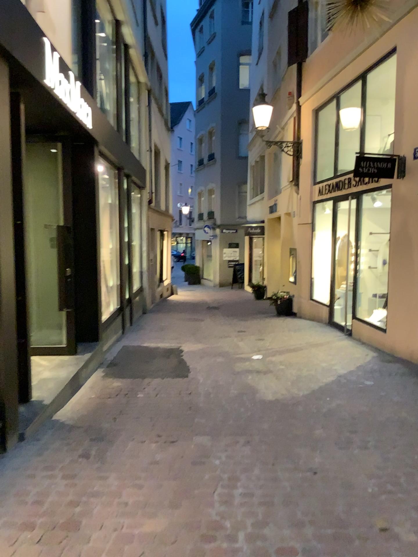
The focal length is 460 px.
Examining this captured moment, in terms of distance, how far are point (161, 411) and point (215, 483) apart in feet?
4.86

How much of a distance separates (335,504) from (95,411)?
7.59ft

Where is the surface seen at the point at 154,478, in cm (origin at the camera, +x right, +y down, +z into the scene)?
(-33, 127, 285)

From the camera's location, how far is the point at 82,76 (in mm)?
4805

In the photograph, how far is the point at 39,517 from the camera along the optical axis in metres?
2.41

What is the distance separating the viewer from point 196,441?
3475mm

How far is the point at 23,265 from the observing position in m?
3.34

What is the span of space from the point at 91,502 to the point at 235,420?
5.53 ft

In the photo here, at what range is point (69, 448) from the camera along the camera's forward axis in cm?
329

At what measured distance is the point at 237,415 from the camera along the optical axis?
4113 mm

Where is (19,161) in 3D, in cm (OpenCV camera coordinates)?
(-132, -78, 326)

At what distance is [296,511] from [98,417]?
205 centimetres

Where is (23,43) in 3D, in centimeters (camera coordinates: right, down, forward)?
(-128, -159, 323)

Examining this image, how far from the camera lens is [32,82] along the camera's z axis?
3.57 meters

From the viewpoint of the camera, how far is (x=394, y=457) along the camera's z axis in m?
3.17

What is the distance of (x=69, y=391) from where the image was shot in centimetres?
455
